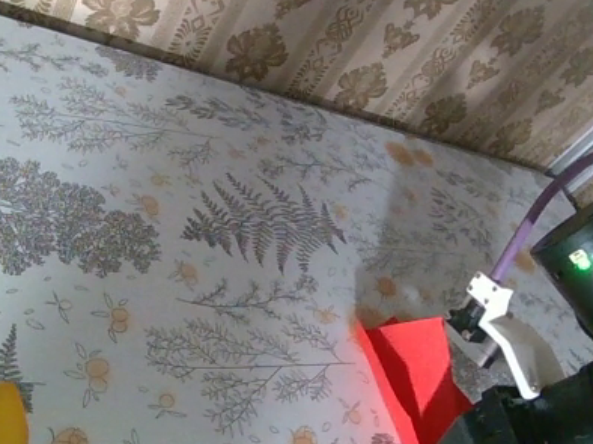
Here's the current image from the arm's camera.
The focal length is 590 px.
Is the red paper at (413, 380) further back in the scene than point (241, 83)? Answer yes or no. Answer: No.
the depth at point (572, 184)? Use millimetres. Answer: Roughly 915 millimetres from the viewpoint.
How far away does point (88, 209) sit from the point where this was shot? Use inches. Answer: Depth: 15.4 inches.
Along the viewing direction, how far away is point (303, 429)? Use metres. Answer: The camera is 0.375 metres from point (303, 429).
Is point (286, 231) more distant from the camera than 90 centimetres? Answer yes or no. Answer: No.
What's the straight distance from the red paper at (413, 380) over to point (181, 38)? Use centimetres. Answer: Approximately 37.5 centimetres.
